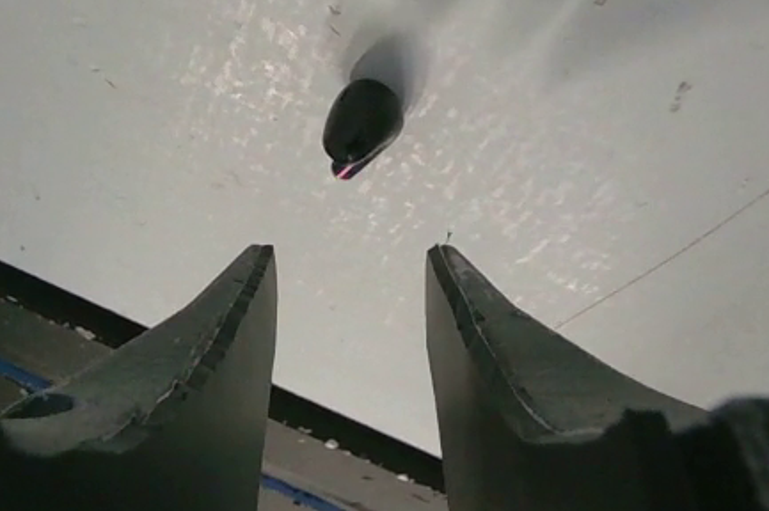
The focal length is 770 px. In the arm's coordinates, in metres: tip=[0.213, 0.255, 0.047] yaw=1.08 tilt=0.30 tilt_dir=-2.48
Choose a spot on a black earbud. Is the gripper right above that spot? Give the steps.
Black earbud: pixel (361, 123)
Going straight down, the gripper lands at: (394, 142)
Error right in the image ≈ -0.004 m
Error up in the image ≈ 0.014 m
Image right, in the arm's axes = (cos(yaw), sin(yaw)) = (cos(1.08), sin(1.08)) = (0.471, 0.882)
Image up, in the arm's axes = (-sin(yaw), cos(yaw)) = (-0.882, 0.471)
Move = error right × image right + error up × image up = -0.004 × (0.471, 0.882) + 0.014 × (-0.882, 0.471) = (-0.014, 0.003) m
Goal = tip + move = (0.213, 0.255) + (-0.014, 0.003) = (0.199, 0.258) m
Distance to move = √((-0.014)² + 0.003²) = 0.014 m
Lined up (within 0.02 m)? 0.014 < 0.02, so yes
